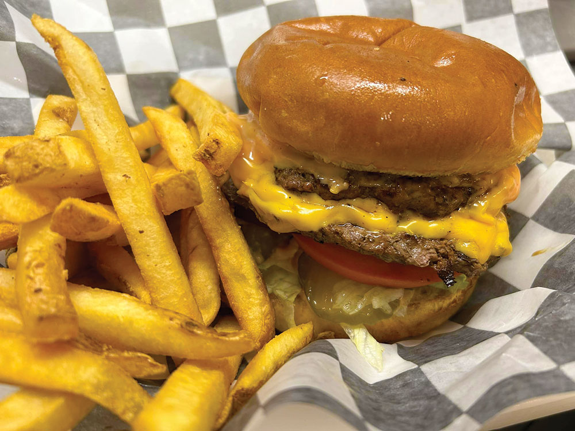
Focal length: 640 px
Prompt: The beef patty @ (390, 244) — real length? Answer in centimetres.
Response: about 9.5 centimetres

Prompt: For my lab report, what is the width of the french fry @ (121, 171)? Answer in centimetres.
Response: about 1.3 centimetres

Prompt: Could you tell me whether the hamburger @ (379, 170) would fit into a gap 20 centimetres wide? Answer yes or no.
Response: yes

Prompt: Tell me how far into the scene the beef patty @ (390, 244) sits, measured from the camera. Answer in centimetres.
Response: about 22.2 centimetres

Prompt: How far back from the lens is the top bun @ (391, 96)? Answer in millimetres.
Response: about 204 millimetres

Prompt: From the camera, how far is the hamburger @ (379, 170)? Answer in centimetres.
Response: about 22.0 centimetres

